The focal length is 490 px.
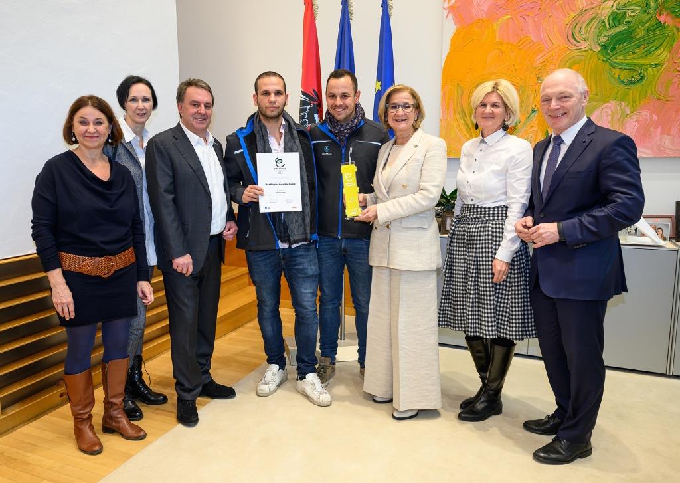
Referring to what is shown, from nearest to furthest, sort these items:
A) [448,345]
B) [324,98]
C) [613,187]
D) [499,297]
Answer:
[613,187]
[499,297]
[448,345]
[324,98]

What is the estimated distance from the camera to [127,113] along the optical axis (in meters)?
2.55

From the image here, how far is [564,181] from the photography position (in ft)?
6.73

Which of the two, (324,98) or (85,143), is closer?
(85,143)

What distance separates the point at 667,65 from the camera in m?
3.32

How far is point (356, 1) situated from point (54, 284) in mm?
3408

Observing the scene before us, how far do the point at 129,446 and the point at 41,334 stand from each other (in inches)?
37.3

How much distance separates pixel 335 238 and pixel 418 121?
0.80m

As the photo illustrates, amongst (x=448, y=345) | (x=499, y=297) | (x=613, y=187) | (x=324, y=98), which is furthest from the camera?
(x=324, y=98)

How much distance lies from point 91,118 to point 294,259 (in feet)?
4.01

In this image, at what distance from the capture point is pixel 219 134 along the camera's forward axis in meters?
5.03

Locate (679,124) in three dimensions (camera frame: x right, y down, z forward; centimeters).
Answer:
(231, -80, 336)

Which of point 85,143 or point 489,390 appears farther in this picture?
point 489,390

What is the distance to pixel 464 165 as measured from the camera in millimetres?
2473

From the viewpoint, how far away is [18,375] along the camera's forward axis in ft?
8.55

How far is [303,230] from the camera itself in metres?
2.70

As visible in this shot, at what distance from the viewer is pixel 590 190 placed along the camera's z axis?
2016 mm

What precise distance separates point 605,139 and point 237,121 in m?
3.71

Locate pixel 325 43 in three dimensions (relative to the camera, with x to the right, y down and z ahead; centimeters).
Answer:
(-13, -178, 443)

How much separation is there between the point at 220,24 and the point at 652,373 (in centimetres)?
468

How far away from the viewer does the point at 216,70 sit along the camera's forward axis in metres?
4.95

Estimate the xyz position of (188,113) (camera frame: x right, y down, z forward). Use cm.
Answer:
(-75, -63, 244)

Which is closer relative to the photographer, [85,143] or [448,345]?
[85,143]
